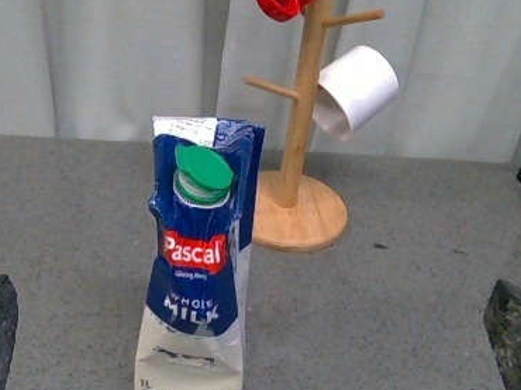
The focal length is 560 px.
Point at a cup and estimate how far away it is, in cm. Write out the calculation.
Position in the image: (356, 86)
Endpoints: (316, 121), (385, 59)
Size in pixels = sqrt((385 - 316)^2 + (121 - 59)^2) = 93 px
True size: about 8.8 cm
Depth = focal length * true size / size in pixels = 560 * 8.8 / 93 = 53.0 cm
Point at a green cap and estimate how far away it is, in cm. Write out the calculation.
Position in the image: (203, 178)
Endpoints: (175, 175), (233, 175)
Size in pixels = 233 - 175 = 58 px
True size: about 3.1 cm
Depth = focal length * true size / size in pixels = 560 * 3.1 / 58 = 29.9 cm
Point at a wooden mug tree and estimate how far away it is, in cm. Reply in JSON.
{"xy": [300, 214], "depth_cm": 58.4}
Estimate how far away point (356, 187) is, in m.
0.654
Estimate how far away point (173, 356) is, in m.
0.350
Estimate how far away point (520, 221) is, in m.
0.615
